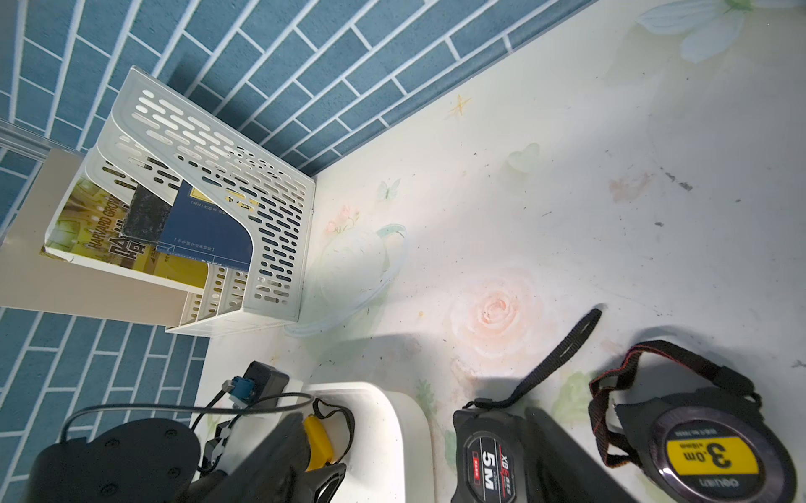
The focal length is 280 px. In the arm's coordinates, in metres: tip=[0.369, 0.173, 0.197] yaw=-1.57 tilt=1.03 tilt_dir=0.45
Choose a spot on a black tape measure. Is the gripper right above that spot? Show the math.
Black tape measure: pixel (698, 439)
Going straight down, the gripper lands at: (543, 408)
Offset right in the picture ≈ 0.086 m
Offset up in the picture ≈ -0.012 m
Picture right, in the arm's axes = (cos(yaw), sin(yaw)) = (cos(-1.57), sin(-1.57)) = (0.001, -1.000)
Picture up, in the arm's axes = (-sin(yaw), cos(yaw)) = (1.000, 0.001)
Move = offset right × picture right + offset up × picture up = 0.086 × (0.001, -1.000) + (-0.012) × (1.000, 0.001) = (-0.012, -0.086) m
Target = tip + move = (0.369, 0.173) + (-0.012, -0.086) = (0.357, 0.087) m
Length of the move = √((-0.012)² + (-0.086)²) = 0.087 m
Lined up (within 0.02 m)? 0.087 ≥ 0.02, so no
